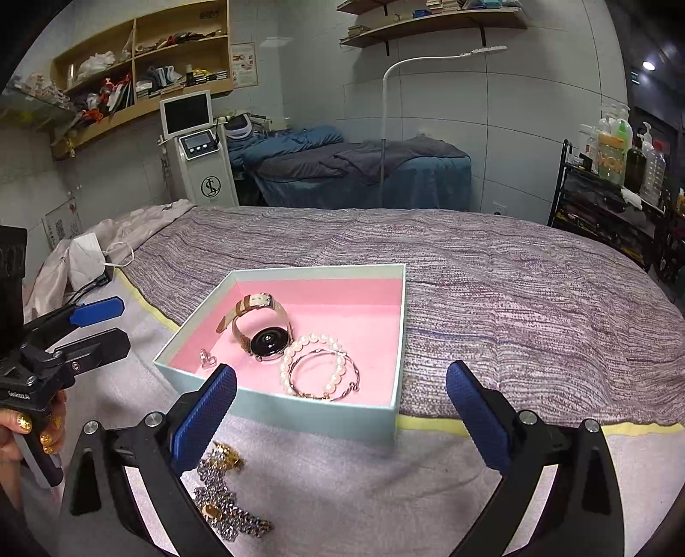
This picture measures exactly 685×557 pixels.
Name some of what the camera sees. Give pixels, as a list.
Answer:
- small ring (206, 359)

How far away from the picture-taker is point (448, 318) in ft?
0.777

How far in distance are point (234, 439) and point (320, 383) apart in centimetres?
8.4

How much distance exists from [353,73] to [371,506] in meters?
2.188

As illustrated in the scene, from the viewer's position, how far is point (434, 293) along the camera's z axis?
0.271 m

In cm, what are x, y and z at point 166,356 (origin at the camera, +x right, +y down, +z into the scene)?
(-15.6, 6.0, 18.9)

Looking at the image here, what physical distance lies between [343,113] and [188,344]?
6.958ft

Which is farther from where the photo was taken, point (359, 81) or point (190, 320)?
point (359, 81)

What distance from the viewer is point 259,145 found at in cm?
154.5

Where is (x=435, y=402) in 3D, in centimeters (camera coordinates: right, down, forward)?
(6.7, 8.1, 16.7)

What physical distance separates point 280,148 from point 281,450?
70.56 inches

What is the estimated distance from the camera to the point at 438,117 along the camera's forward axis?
1.182 metres

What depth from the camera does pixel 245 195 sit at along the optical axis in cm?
181.6

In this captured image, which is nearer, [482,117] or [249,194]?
[482,117]

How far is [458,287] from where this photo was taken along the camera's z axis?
26.8 centimetres

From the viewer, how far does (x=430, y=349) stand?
211mm

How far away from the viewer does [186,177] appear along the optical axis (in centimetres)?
125.8

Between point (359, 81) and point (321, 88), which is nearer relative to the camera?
point (359, 81)
